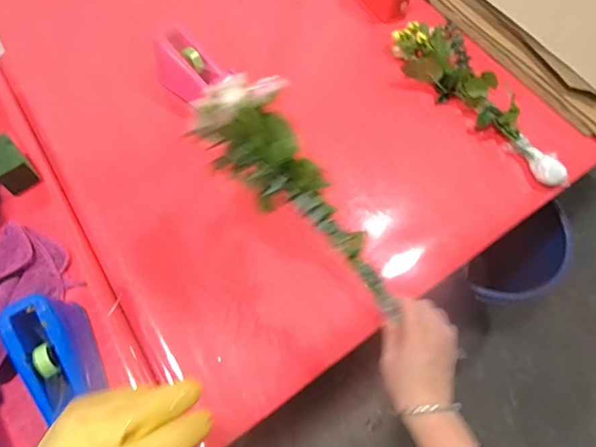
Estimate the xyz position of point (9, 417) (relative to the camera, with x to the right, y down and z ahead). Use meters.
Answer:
(-0.403, 0.271, 0.576)

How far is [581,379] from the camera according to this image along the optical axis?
146.9cm

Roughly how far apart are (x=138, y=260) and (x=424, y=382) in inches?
17.44

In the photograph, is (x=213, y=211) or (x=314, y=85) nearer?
(x=213, y=211)

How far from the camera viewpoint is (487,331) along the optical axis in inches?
58.20

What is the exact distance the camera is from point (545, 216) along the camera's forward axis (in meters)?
1.355

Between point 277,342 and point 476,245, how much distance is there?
0.376m

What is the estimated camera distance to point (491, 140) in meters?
0.860

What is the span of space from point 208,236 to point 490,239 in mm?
479

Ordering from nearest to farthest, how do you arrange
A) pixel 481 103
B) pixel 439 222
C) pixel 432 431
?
pixel 432 431
pixel 439 222
pixel 481 103

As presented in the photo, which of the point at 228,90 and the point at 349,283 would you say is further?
the point at 349,283

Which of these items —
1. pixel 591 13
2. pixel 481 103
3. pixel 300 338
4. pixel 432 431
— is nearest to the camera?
pixel 432 431

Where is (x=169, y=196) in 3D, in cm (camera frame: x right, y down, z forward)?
(-22.2, -4.6, 71.0)

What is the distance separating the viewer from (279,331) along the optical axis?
0.660 meters

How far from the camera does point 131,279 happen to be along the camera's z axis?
656 mm

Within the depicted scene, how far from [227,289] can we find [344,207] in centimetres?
23.8

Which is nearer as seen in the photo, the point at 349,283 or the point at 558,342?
the point at 349,283

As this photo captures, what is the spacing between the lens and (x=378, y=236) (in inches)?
29.22

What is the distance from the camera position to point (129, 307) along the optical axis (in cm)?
64.2

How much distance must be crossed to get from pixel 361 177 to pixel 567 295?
3.892ft

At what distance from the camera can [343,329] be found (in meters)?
0.668

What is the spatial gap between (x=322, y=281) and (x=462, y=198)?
30.2cm

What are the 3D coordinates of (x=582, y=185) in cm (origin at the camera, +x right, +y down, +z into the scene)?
(109.3, -15.7, 178.5)
